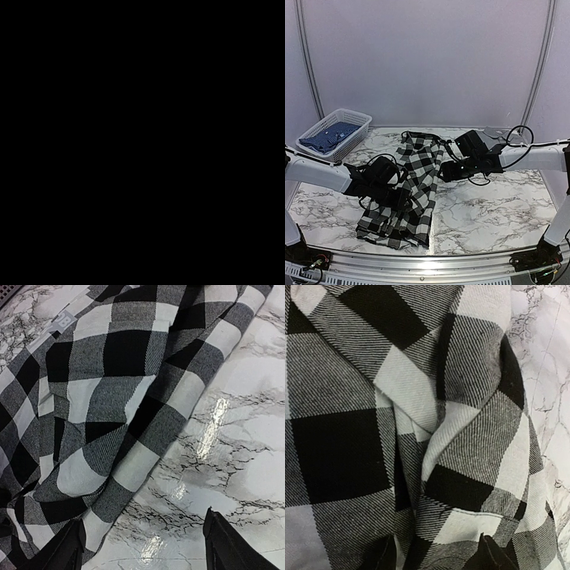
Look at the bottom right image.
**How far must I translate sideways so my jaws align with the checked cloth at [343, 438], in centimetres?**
left 3.9 centimetres

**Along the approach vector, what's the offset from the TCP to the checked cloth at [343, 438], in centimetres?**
1.2 centimetres

